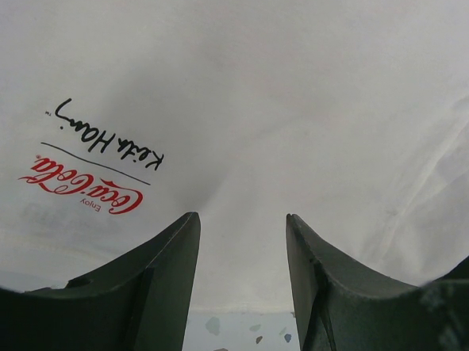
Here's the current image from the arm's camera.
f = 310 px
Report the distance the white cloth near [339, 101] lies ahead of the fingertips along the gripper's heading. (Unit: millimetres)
90 mm.
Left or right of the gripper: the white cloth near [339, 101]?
Right.
